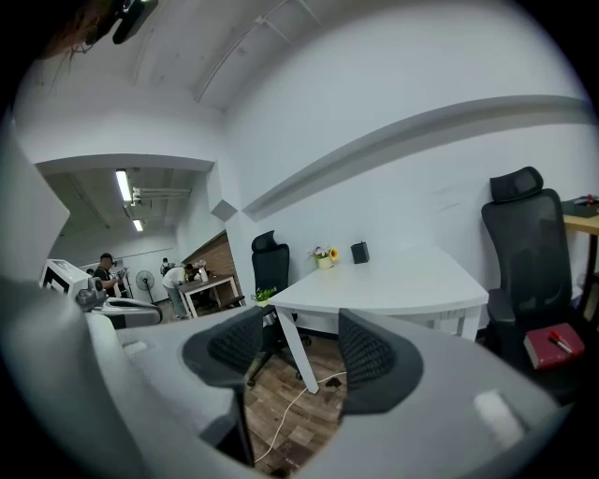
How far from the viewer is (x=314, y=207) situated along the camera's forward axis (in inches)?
43.17

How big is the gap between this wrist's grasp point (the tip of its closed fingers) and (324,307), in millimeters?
411

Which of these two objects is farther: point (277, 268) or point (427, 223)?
point (277, 268)

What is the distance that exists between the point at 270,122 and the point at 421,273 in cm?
152.9

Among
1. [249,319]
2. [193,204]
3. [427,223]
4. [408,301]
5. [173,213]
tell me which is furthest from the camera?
[173,213]

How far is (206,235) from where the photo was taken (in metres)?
2.394

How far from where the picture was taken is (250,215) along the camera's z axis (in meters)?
1.516

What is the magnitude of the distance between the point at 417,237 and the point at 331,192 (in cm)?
65.0

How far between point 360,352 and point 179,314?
381.6 centimetres

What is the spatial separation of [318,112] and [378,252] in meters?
1.049

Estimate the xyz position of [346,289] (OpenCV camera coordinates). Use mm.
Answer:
(189, 210, 545)

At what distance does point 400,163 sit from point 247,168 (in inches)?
51.45

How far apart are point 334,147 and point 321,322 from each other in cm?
141.3

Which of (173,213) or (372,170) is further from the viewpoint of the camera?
(173,213)

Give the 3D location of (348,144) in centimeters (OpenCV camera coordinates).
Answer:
(28.9, -56.7, 73.8)

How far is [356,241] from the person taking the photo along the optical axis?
0.949 m

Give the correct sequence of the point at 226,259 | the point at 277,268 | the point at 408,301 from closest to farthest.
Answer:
the point at 408,301 → the point at 277,268 → the point at 226,259

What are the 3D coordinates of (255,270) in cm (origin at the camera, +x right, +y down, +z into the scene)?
(-44.0, 32.0, 134.1)

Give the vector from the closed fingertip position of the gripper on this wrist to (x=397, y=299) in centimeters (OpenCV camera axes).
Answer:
(29.2, 12.9, 24.5)

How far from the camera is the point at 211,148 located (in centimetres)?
139.4

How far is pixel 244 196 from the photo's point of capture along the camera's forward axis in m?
1.362

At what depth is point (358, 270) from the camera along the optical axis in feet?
2.371

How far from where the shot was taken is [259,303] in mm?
1094

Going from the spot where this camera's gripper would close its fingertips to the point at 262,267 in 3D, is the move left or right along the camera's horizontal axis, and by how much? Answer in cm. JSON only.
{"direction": "left", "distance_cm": 35.0}

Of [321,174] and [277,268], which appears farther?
[277,268]

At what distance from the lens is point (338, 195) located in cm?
97.2

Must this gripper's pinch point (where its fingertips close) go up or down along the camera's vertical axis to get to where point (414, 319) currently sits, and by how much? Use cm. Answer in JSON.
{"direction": "down", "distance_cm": 17.9}
